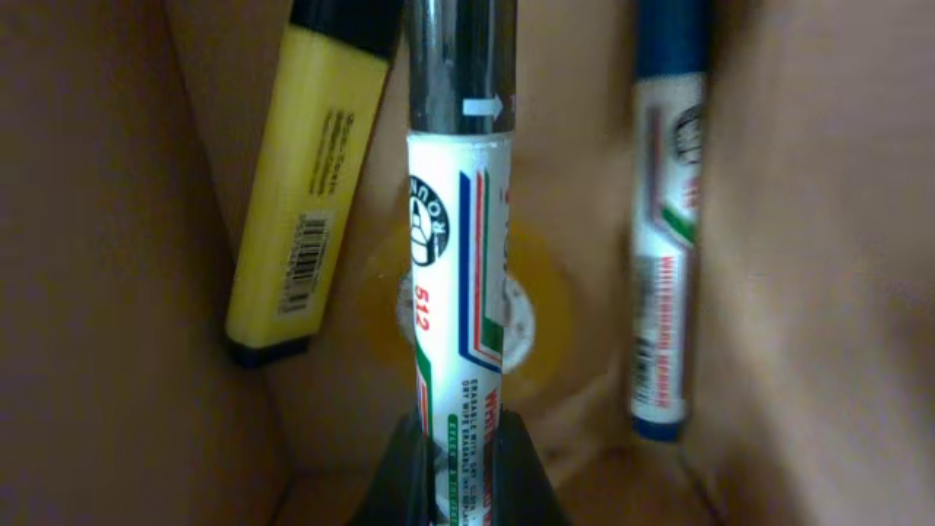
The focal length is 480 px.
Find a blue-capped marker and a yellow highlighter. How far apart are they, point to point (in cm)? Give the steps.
Blue-capped marker: pixel (665, 250), depth ≈ 12.4 cm
Yellow highlighter: pixel (300, 205), depth ≈ 11.8 cm
Offset in the image plane ≈ 9.4 cm
Depth offset = 12.4 - 11.8 = 0.6 cm
Distance = √(offset in the image plane² + depth offset²) = √(9.4² + 0.6²) = 9.4 cm
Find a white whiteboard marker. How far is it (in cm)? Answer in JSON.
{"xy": [456, 263], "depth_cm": 6.7}
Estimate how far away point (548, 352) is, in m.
0.149
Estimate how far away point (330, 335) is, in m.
0.147
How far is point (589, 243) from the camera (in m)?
0.139
